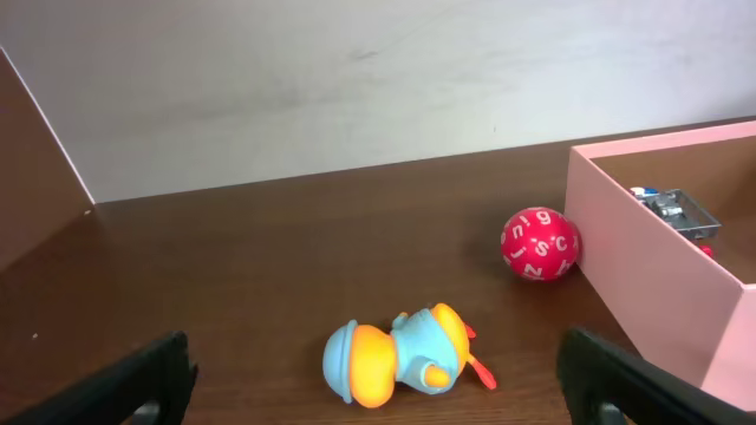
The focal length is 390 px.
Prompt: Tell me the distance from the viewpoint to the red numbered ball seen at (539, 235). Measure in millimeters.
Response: 318 mm

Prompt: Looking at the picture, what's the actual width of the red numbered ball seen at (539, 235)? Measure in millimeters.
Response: 64 mm

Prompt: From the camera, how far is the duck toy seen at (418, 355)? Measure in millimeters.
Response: 249 mm

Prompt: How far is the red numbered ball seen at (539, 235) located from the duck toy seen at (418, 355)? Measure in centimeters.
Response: 14.8 cm

